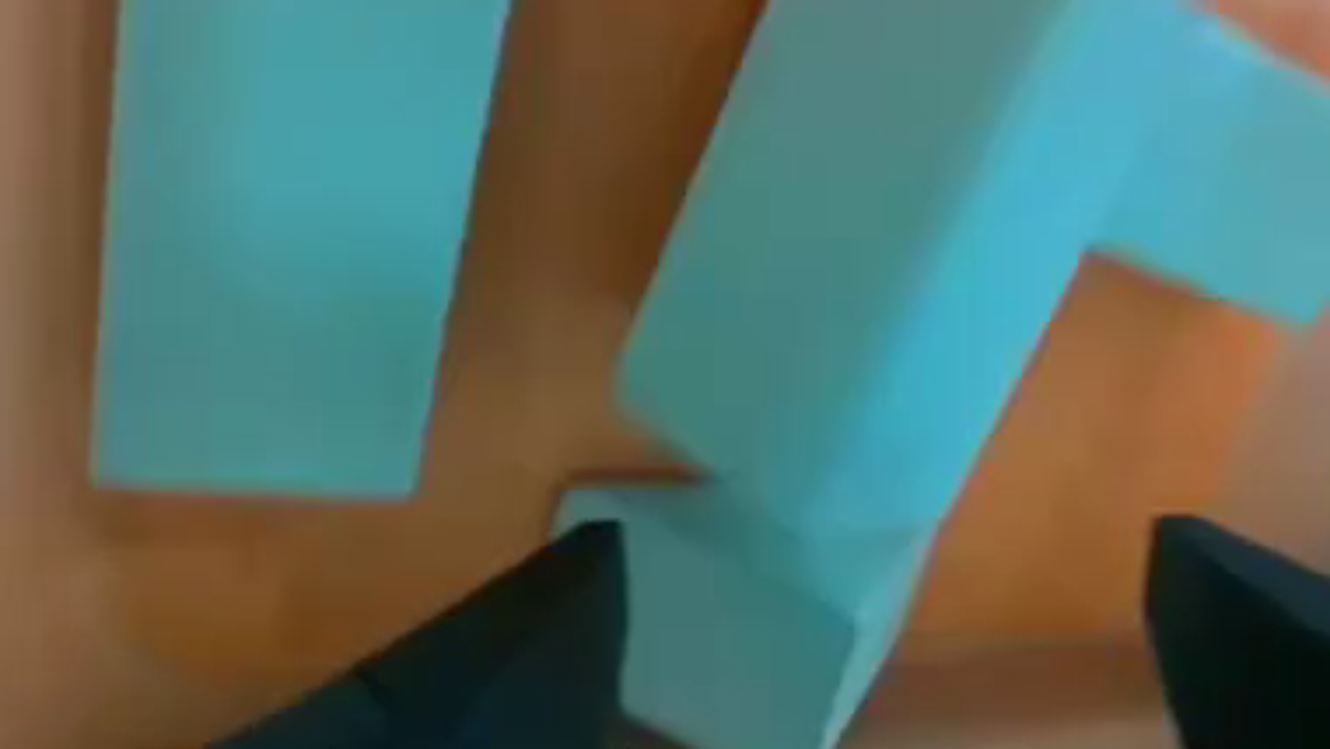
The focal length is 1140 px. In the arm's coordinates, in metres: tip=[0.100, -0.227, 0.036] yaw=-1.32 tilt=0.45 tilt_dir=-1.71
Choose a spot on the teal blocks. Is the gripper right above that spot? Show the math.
Teal blocks: pixel (873, 334)
Spot straight below the gripper: (722, 375)
Error right in the image ≈ 0.002 m
Error up in the image ≈ 0.022 m
Image right, in the arm's axes = (cos(yaw), sin(yaw)) = (cos(-1.32), sin(-1.32)) = (0.248, -0.969)
Image up, in the arm's axes = (-sin(yaw), cos(yaw)) = (0.969, 0.248)
Move = error right × image right + error up × image up = 0.002 × (0.248, -0.969) + 0.022 × (0.969, 0.248) = (0.022, 0.004) m
Target = tip + move = (0.100, -0.227) + (0.022, 0.004) = (0.122, -0.223) m
Distance to move = √(0.022² + 0.004²) = 0.022 m
Lined up (within 0.02 m)? 0.022 ≥ 0.02, so no
